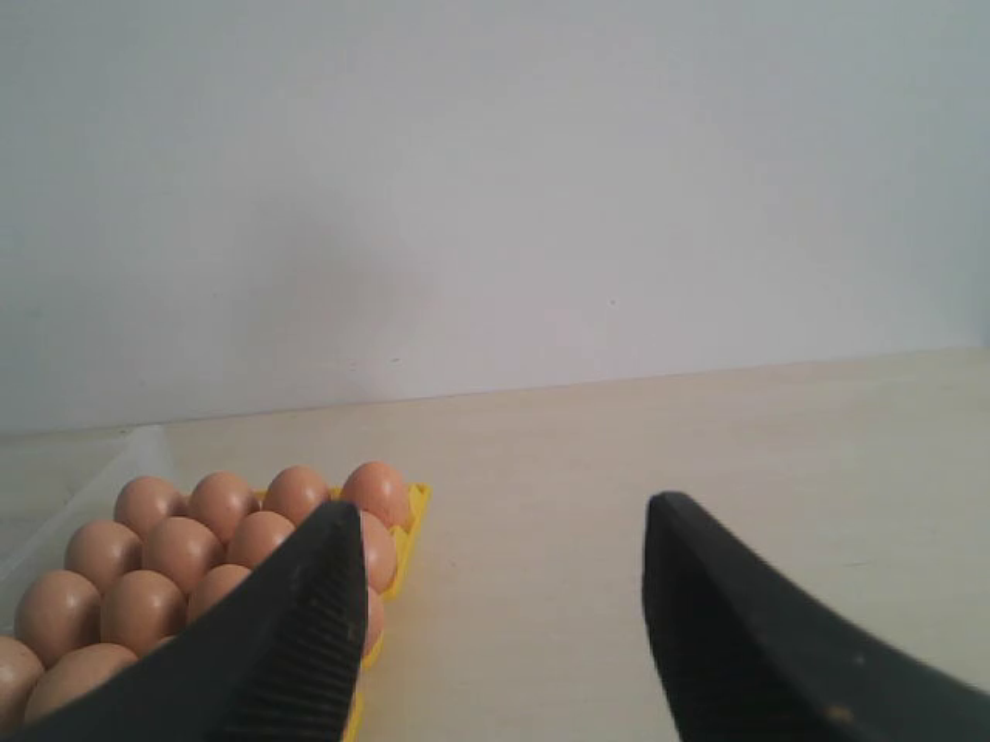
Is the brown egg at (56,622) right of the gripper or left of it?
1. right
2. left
2
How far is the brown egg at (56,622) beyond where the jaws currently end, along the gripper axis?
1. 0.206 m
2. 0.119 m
1
